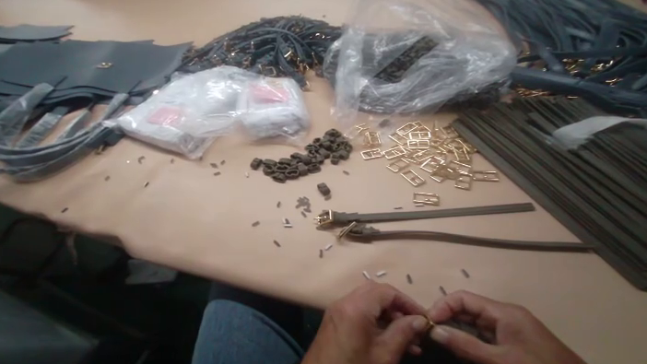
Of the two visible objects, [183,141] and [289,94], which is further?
[289,94]

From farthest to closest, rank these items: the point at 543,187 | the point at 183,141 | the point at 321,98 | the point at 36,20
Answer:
the point at 36,20 > the point at 321,98 > the point at 183,141 > the point at 543,187

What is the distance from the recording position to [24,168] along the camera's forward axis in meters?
0.412

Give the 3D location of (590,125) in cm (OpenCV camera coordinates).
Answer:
(33.6, -9.8, 39.0)

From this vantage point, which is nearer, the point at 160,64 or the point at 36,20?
the point at 160,64

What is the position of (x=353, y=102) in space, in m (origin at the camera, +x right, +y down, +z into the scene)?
(0.045, -0.164, 0.437)

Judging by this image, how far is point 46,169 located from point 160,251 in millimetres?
280

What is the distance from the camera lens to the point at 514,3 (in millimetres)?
667

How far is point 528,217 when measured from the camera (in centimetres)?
36.8

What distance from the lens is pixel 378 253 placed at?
347mm

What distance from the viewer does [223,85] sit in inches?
17.05

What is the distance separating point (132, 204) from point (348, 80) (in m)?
0.403

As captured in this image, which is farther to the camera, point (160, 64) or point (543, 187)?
point (160, 64)

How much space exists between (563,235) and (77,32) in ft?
6.163

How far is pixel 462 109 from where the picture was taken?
0.472 meters

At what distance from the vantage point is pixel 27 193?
1.365ft

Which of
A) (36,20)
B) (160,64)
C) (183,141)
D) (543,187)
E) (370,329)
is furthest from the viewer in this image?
(36,20)

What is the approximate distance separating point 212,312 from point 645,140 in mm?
587

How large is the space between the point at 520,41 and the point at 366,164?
21.64 inches

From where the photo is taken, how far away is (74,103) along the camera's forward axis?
523 mm

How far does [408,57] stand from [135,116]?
1.623 ft

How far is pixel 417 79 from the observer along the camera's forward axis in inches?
17.35

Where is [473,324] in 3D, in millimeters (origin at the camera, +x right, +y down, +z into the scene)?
(119, 150, 275)
